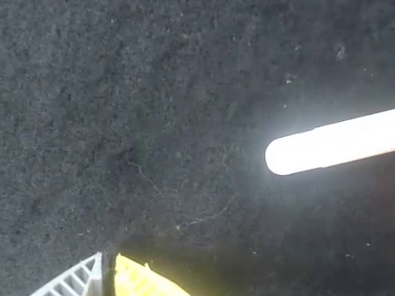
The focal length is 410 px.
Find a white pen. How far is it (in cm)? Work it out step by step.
Location: (359, 138)
Opposite edges: (354, 118), (364, 158)
Size in the image = sqrt((364 - 354)^2 + (158 - 118)^2) = 41 px
Physical size ≈ 1.4 cm
Distance = focal length * physical size / size in the image = 410 * 1.4 / 41 = 14.0 cm
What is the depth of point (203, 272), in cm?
14.4
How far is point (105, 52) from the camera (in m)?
0.151
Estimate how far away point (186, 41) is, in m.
0.148
